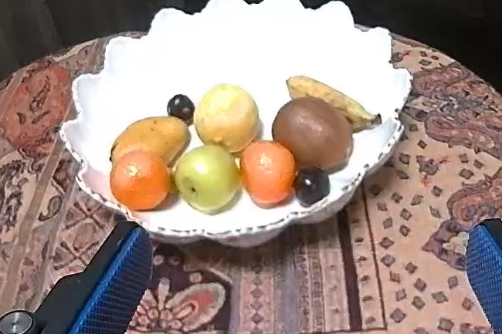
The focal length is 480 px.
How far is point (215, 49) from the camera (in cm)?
47.3
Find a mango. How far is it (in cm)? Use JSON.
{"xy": [151, 140], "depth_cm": 36.9}
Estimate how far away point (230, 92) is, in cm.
38.2
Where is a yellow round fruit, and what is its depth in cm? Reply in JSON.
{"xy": [226, 114], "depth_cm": 37.0}
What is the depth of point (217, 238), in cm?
27.8
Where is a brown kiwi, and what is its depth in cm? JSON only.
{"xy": [311, 133], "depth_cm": 35.5}
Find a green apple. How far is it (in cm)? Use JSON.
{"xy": [209, 178], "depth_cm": 33.6}
